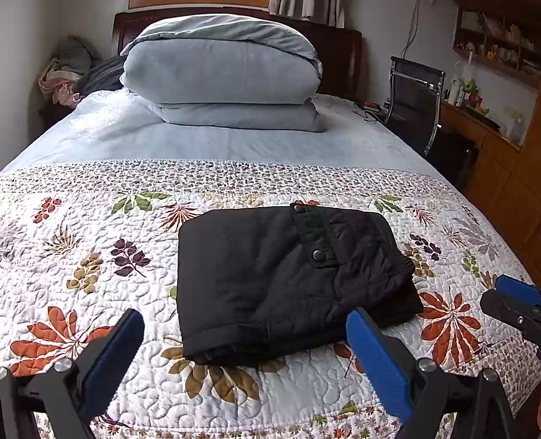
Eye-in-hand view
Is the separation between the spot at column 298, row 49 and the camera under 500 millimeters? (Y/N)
N
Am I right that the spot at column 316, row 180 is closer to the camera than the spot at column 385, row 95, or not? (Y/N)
Y
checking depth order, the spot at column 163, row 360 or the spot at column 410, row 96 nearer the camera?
the spot at column 163, row 360
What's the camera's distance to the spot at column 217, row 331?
231 millimeters
